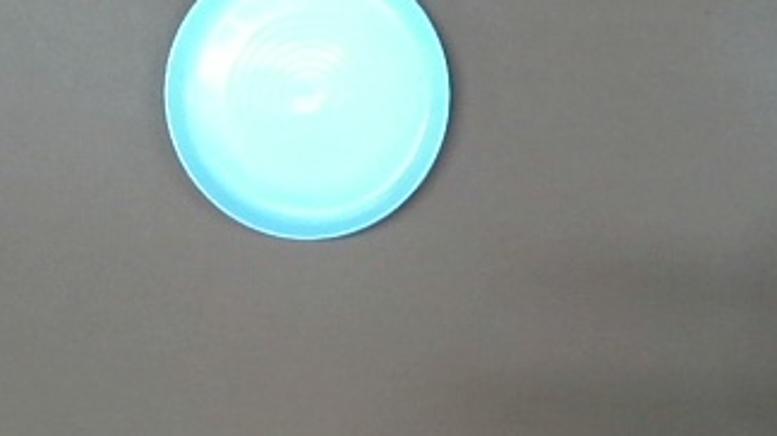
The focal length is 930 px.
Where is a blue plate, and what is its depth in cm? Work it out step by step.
Pixel: (308, 68)
Edge pixels: (166, 94), (449, 94)
Apparent size = 449 - 166 = 283 px
Physical size ~ 18.4 cm
Depth = focal length * physical size / apparent size = 930 * 18.4 / 283 = 60.5 cm
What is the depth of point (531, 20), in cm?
60.4
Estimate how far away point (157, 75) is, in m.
0.62
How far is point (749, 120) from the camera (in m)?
0.61
